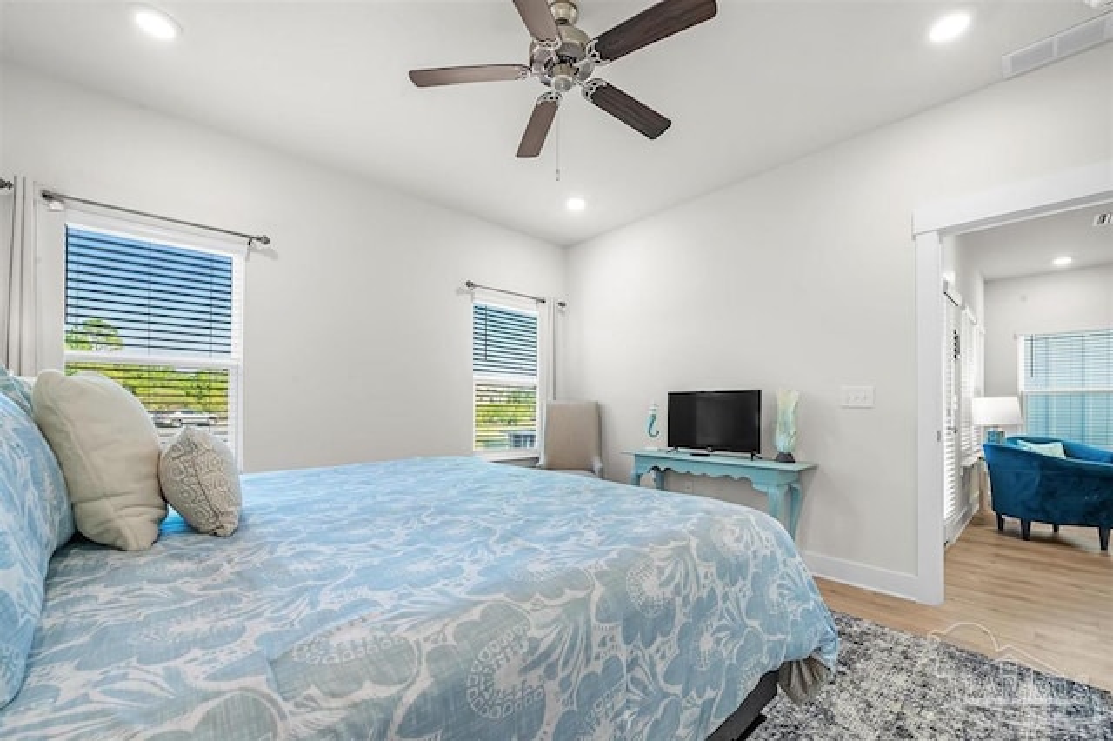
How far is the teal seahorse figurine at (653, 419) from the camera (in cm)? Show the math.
Edges: (652, 403), (654, 440)
Physical span ≈ 31.9 cm
Span in the image = √((654 − 652)² + (440 − 403)²) = 37 px
Focal length ≈ 470 px
Distance = focal length × physical span / span in the image = 470 × 31.9 / 37 = 405.2 cm
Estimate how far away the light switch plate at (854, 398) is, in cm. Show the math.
Edges: (839, 397), (874, 397)
Physical span ≈ 21.9 cm
Span in the image = 874 − 839 = 35 px
Distance = focal length × physical span / span in the image = 470 × 21.9 / 35 = 294.1 cm
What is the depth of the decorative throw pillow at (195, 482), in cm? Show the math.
Edges: (200, 428), (200, 533)
Physical span ≈ 27.3 cm
Span in the image = 533 − 428 = 105 px
Distance = focal length × physical span / span in the image = 470 × 27.3 / 105 = 122.2 cm
